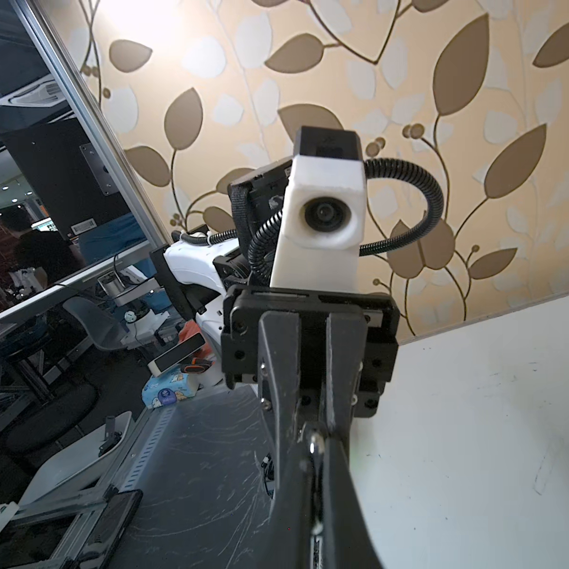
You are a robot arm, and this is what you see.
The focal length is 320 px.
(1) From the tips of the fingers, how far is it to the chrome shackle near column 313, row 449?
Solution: 0.5 cm
